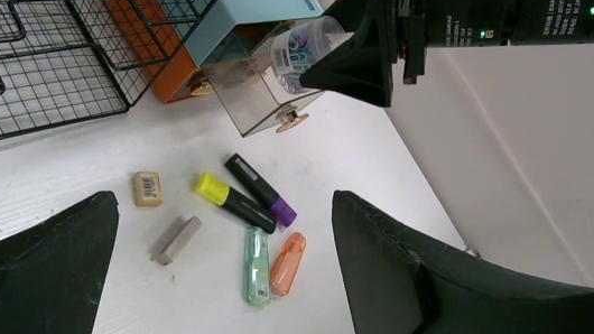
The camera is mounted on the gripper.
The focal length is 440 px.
Someone who gets it wrong says the small tan eraser at pixel <147, 184> is on which side of the gripper in the camera view, right or left?
(a) right
(b) left
(a)
Sliding a ruler held flat across the picture from its bottom edge upward, which of the small tan eraser at pixel <147, 184> or the grey eraser at pixel <169, 251> does the ruler reach first?
(a) the small tan eraser
(b) the grey eraser
(b)
